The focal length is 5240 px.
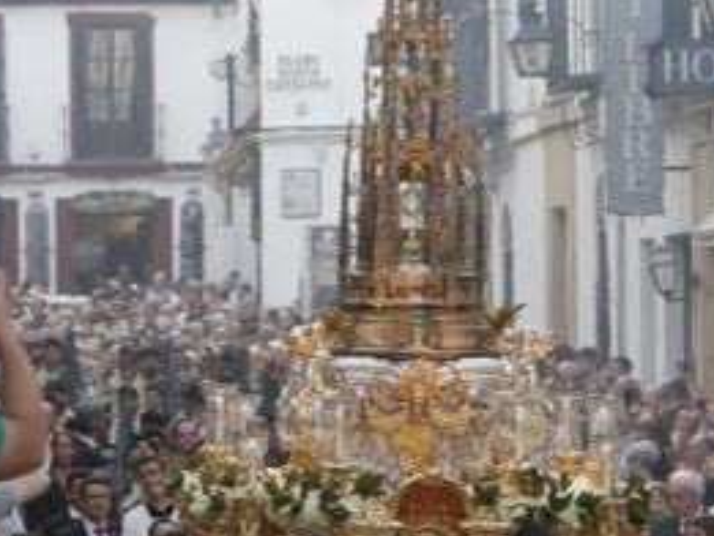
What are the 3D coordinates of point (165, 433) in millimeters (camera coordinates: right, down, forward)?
(-1073, 927, 29337)

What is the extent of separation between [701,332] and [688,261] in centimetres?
99

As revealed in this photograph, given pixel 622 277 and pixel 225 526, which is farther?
pixel 622 277

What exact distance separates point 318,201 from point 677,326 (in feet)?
104

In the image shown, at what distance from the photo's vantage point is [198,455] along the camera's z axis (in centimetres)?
2406

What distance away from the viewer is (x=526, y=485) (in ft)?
77.5

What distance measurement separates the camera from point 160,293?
77.9 m

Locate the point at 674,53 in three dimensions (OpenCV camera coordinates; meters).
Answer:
(2.44, -1.65, 40.27)

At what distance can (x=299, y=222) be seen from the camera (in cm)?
7869

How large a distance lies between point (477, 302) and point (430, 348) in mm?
456

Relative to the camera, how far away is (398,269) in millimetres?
25111

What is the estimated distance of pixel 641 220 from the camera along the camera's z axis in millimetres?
47891

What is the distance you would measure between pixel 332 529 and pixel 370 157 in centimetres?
289

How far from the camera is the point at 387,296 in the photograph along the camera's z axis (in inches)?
987

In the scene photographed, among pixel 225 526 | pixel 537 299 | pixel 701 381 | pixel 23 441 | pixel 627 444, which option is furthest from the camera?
pixel 537 299

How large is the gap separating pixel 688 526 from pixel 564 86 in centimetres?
2502

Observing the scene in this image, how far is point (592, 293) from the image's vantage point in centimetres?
5254

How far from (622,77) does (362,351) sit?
19.5m

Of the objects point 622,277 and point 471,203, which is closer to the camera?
point 471,203

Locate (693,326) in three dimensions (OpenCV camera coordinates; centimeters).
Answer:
(291, 51, 4530)

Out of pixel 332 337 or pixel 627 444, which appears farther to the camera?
pixel 627 444

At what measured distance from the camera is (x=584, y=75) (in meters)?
45.9

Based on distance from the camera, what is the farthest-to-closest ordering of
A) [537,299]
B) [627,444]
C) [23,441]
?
[537,299]
[627,444]
[23,441]
